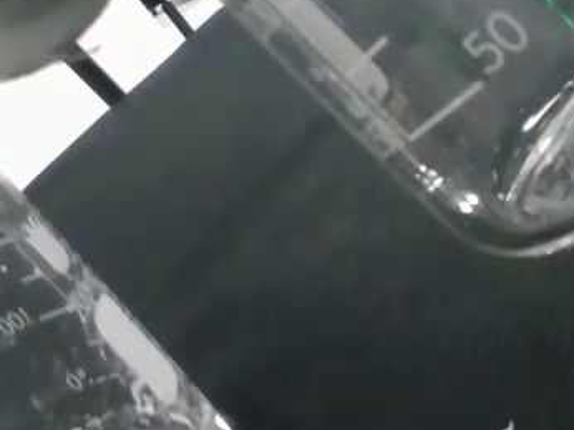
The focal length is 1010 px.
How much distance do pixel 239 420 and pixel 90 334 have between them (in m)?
0.048

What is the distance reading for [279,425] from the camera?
0.624 feet

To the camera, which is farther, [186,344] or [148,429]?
[186,344]

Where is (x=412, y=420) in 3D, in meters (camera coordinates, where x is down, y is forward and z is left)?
(0.033, 0.167, -0.020)

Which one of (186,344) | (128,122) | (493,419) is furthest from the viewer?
(128,122)

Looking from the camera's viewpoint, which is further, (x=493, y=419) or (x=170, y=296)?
(x=170, y=296)

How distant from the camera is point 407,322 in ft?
0.629

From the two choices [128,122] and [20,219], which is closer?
[20,219]

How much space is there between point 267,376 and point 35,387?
6.0 cm

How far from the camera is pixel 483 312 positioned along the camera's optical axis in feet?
0.588

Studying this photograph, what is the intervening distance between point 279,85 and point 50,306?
0.775 feet

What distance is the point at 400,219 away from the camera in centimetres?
22.8

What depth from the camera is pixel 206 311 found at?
0.254 meters

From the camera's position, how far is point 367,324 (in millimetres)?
201

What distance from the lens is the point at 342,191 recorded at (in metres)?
0.262

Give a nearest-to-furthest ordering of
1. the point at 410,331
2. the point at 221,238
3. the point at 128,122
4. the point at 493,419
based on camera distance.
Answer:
the point at 493,419
the point at 410,331
the point at 221,238
the point at 128,122

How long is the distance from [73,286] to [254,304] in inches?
3.20

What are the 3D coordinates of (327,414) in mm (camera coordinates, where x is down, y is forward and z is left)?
(35, 183, -7)

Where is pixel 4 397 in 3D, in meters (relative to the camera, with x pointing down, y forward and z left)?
(0.028, 0.158, 0.043)

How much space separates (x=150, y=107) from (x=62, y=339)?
35.0 cm

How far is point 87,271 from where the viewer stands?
0.553ft

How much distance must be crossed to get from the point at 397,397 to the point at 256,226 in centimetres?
11.2

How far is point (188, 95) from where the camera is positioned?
471mm
